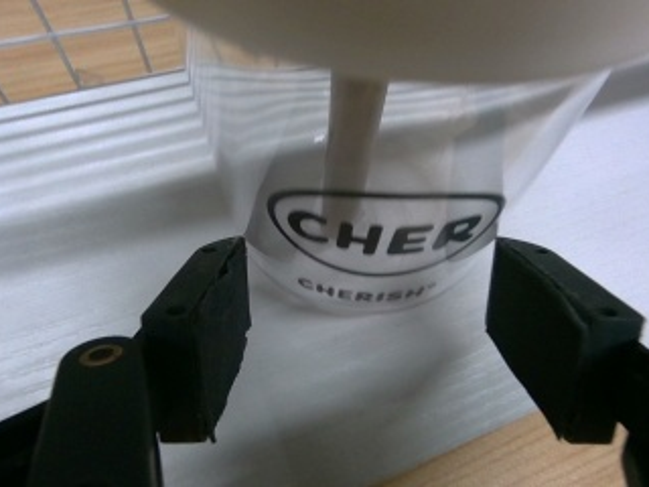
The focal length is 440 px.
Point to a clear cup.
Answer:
(384,218)

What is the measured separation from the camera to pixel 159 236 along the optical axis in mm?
129

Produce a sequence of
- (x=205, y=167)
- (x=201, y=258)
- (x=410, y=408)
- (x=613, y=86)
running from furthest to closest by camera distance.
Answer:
(x=613, y=86) > (x=205, y=167) > (x=410, y=408) > (x=201, y=258)

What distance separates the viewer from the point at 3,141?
0.145 m

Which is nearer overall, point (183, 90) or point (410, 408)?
point (410, 408)

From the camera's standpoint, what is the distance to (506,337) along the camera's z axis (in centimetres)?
8.8

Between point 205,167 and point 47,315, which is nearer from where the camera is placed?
point 47,315

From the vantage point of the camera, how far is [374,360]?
0.113 meters

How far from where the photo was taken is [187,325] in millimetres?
65

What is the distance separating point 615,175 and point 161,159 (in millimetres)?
150

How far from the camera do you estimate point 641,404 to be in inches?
2.39

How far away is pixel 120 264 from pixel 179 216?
22 millimetres

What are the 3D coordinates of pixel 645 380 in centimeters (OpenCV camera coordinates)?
(4.5, 1.9, 6.0)

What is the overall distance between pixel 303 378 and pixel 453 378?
0.038 metres

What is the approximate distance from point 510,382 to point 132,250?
109 millimetres

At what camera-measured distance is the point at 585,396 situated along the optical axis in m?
0.067

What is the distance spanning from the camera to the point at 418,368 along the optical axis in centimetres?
11.3

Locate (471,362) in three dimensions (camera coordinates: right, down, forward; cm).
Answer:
(3.8, 3.1, 11.4)
